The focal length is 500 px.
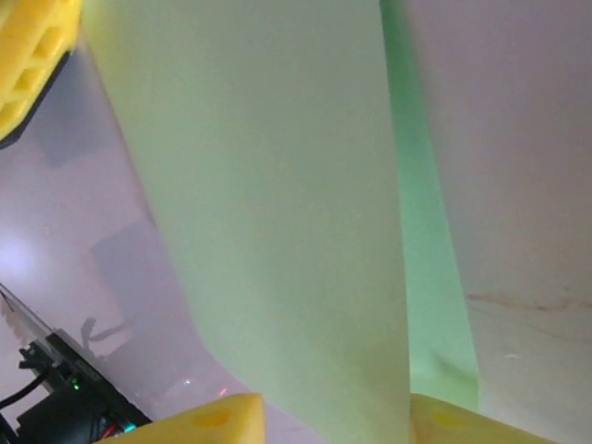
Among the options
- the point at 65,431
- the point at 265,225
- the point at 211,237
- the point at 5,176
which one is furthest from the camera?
the point at 65,431

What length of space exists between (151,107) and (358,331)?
76 millimetres

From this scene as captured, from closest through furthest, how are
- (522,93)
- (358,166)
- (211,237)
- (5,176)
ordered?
(522,93) → (358,166) → (211,237) → (5,176)

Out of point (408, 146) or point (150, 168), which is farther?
point (150, 168)

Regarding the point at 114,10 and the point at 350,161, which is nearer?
the point at 350,161

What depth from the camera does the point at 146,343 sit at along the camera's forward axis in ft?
0.850

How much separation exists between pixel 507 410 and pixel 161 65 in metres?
0.103

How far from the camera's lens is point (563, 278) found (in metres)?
0.068

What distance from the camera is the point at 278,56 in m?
0.087

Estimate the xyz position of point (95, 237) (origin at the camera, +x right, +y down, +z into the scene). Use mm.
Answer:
(-89, 7, 227)

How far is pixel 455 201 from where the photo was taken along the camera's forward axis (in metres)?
0.075

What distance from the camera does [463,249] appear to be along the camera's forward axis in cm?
7.9

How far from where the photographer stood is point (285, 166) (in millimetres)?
100

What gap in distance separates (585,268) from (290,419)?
0.125 meters

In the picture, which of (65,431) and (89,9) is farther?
(65,431)

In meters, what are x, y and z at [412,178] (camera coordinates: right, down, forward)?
(0.018, -0.007, 0.078)

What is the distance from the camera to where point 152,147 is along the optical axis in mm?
140

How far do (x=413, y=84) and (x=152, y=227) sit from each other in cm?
12.2

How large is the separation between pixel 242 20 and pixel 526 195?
0.057 meters

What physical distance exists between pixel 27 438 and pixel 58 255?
19.8cm

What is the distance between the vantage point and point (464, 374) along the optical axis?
0.093 meters

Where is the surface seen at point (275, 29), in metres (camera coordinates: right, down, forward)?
(-0.003, -0.032, 0.084)

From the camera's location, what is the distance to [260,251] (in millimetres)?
124
